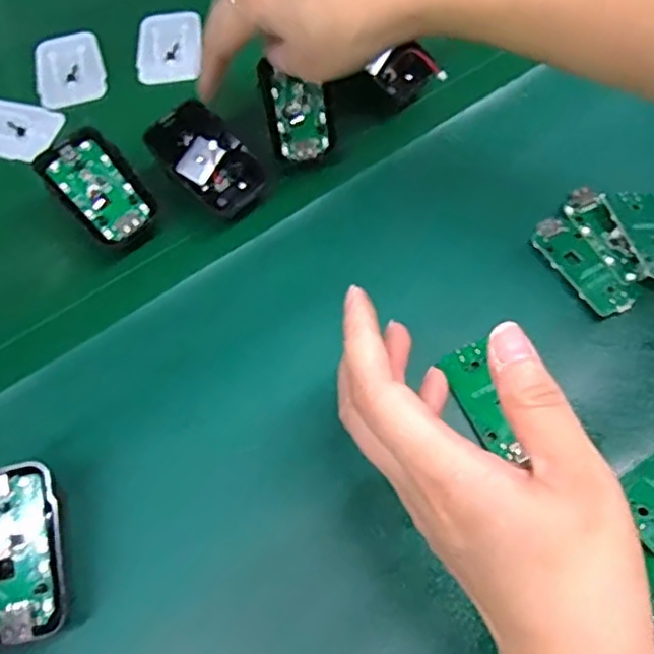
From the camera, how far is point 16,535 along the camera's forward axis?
274mm

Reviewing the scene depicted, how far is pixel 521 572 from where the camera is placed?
189mm

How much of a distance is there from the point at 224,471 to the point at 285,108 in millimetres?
222

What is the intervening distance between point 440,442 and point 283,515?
0.411 ft

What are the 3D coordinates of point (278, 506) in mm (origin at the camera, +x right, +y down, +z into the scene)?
(-22, 83, 307)

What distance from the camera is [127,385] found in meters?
0.33

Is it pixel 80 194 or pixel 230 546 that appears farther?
pixel 80 194

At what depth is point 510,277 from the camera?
0.36 metres

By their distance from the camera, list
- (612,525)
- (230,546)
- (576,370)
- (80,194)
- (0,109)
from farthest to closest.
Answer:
1. (0,109)
2. (80,194)
3. (576,370)
4. (230,546)
5. (612,525)

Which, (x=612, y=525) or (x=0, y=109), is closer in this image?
(x=612, y=525)

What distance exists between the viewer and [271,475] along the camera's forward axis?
0.31 m

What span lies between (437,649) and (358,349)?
0.455 ft

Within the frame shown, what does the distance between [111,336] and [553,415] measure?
0.23 meters

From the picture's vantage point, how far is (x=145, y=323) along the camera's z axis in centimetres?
34.9

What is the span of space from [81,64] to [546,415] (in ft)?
1.34

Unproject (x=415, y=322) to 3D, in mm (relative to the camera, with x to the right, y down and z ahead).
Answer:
(47, -2, 352)

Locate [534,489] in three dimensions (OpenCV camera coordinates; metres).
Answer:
(0.061, 0.048, 0.196)

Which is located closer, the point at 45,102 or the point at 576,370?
the point at 576,370

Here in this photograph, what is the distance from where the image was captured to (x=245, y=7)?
1.053ft

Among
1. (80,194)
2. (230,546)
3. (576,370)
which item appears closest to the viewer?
(230,546)

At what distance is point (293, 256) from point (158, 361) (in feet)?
0.30

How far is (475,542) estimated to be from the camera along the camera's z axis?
0.645ft

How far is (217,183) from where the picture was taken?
394mm
